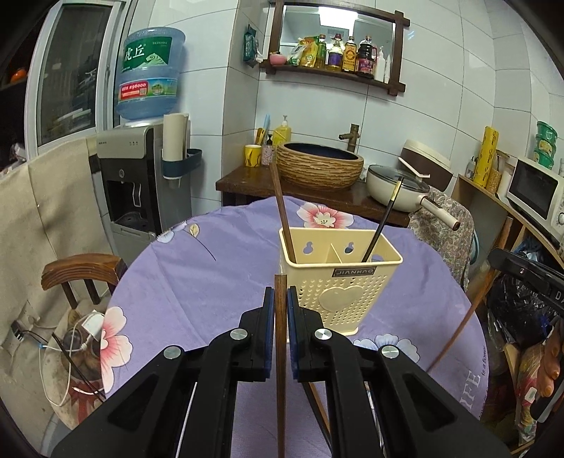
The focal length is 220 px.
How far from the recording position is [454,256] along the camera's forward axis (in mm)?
751

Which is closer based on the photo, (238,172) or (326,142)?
(238,172)

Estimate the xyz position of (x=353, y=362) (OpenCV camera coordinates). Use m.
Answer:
(0.024, 0.042, 0.062)

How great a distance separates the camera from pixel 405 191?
0.693 meters

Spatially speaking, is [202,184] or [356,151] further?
[356,151]

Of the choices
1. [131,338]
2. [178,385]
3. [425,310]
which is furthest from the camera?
[425,310]

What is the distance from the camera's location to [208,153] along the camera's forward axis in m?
0.842

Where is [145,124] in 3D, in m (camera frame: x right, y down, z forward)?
(-0.498, -0.411, 0.599)

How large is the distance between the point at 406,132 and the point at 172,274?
1268 mm

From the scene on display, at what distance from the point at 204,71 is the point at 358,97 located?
780 millimetres

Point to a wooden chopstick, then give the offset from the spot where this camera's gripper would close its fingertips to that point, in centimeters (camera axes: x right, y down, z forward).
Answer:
(281, 352), offset (0.0, 3.5, -1.2)

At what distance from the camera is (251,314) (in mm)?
96

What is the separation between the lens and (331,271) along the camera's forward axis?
0.711ft

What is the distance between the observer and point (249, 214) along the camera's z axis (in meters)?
0.568

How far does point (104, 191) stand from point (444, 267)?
1.264m

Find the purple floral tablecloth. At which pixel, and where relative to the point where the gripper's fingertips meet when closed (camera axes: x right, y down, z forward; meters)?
(219, 278), offset (-0.116, 0.041, 0.254)

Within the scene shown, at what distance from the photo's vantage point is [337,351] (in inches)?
2.67

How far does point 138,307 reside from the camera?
0.967ft

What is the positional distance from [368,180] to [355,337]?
2.231 feet
